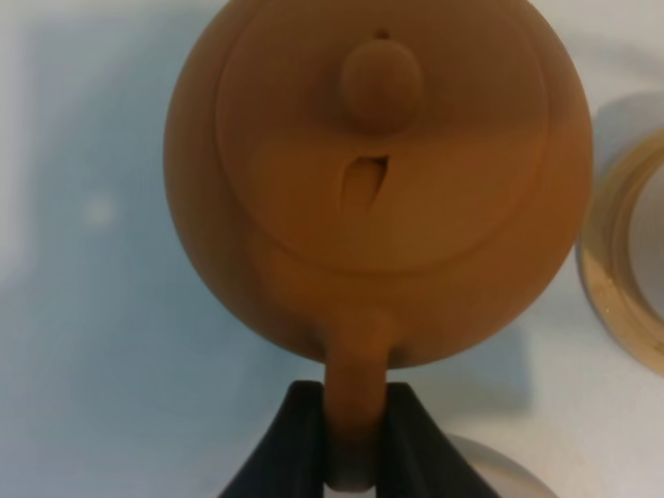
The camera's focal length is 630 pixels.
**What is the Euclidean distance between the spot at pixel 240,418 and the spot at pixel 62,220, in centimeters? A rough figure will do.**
~8 cm

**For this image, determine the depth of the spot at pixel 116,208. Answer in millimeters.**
Looks like 181 mm.

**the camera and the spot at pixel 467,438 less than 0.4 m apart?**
yep

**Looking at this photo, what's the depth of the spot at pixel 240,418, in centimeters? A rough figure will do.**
Somewhere near 17 cm.

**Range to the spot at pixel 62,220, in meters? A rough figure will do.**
Estimated at 0.18 m.

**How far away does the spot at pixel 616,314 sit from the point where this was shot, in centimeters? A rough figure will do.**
I'd estimate 16 cm.

